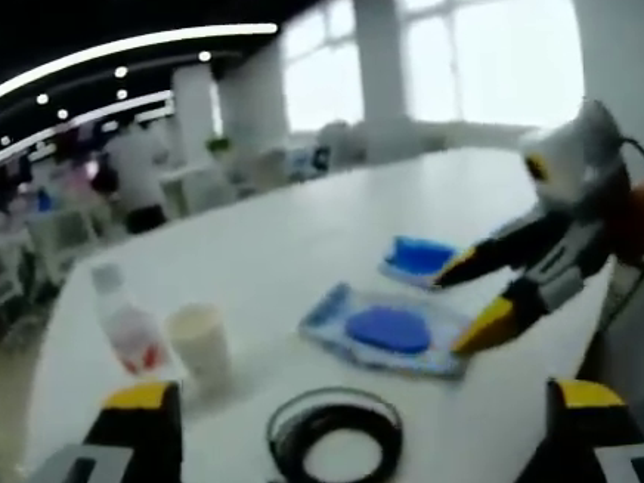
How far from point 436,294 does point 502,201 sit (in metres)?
0.55

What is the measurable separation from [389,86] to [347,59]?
80.7cm

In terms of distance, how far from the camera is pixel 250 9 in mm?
3756

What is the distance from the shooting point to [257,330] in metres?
0.42

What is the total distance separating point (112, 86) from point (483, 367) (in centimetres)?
653.8

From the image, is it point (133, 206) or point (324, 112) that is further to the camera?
point (324, 112)

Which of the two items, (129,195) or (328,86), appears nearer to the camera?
(129,195)

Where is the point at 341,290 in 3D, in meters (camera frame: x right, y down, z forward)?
(0.028, 0.070, 0.448)

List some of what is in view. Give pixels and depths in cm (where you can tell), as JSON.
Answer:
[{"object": "large blue wipes pack", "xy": [390, 333], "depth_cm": 35.5}, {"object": "white table", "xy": [318, 217], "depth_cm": 85.6}, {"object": "water bottle", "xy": [129, 333]}, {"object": "coiled black cable", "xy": [336, 443]}, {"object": "small blue tissue pack", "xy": [421, 257], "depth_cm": 50.2}, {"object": "paper cup", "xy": [200, 347], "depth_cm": 29.0}]

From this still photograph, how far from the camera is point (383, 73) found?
115.14 inches

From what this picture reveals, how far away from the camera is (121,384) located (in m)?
0.33

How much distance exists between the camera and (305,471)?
0.665 feet

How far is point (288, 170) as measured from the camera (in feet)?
10.27

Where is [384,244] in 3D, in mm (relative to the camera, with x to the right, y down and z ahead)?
(126, 6, 625)

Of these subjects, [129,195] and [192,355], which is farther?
[129,195]

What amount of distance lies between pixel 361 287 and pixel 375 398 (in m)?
0.22

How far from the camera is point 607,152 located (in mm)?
136

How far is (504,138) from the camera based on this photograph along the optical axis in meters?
2.17
